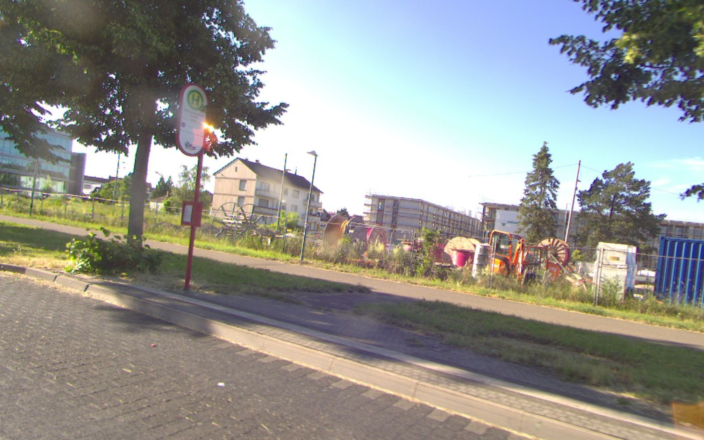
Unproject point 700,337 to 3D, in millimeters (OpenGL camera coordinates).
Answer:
(8773, -2834, -10869)

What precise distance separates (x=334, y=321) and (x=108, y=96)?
24.6 feet

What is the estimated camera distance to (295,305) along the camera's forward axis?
8458 millimetres

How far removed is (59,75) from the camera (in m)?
9.83

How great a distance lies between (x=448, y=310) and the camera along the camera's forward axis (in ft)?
33.2

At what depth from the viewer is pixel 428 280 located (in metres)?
17.7

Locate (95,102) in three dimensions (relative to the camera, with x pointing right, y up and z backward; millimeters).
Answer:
(-5317, 2339, -10210)

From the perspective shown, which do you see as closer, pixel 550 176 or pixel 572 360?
pixel 572 360

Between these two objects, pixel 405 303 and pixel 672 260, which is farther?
pixel 672 260

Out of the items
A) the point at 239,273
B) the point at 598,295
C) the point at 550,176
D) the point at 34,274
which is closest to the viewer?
the point at 34,274

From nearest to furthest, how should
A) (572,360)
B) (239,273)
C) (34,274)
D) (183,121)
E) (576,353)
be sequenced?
(572,360) < (576,353) < (183,121) < (34,274) < (239,273)

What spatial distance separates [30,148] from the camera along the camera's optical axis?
17.6m

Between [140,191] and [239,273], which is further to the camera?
[239,273]

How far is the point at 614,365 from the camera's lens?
21.7 ft

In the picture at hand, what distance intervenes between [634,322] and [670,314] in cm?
183

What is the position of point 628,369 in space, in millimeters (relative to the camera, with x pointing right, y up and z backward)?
(3856, -2005, -6072)

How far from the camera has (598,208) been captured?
65.8 m

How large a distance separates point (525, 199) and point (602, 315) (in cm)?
6320

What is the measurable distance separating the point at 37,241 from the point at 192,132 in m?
12.8

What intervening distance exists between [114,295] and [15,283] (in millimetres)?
2400

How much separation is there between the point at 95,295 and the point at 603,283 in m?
14.0

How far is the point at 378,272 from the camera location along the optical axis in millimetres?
18939

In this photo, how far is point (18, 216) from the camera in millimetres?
37165
